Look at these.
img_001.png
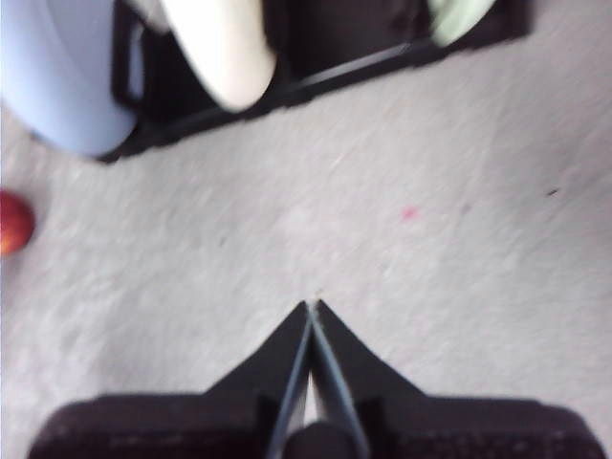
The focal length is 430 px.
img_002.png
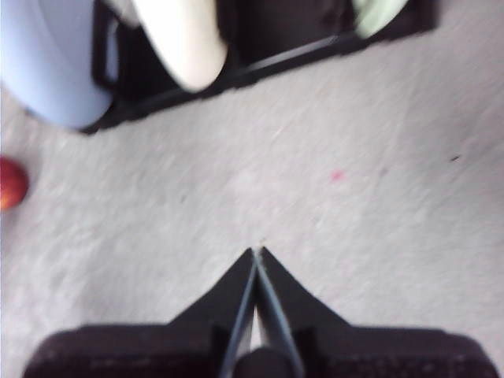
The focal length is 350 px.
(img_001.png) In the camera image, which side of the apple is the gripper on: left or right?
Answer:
right
